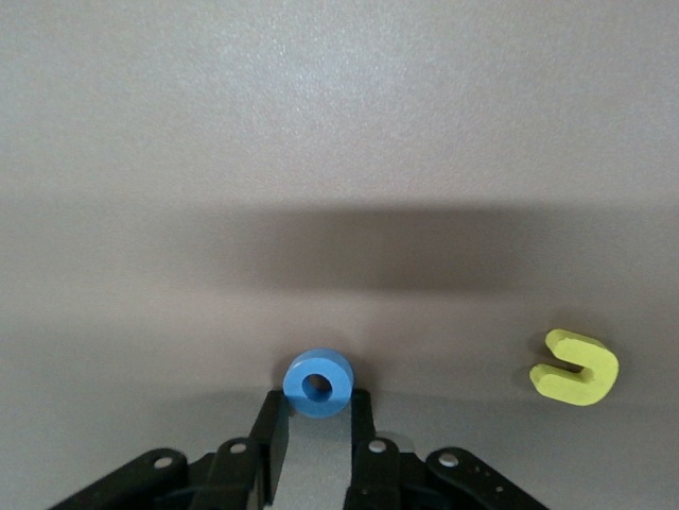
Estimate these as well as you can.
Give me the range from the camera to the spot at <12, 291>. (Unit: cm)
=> 15.5 centimetres
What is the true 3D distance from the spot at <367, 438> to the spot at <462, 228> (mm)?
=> 73 millimetres
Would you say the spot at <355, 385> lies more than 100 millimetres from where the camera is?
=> Yes
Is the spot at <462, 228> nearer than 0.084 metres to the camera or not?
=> No
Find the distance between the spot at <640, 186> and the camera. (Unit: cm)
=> 12.9 centimetres
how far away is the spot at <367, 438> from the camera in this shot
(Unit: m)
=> 0.123 metres
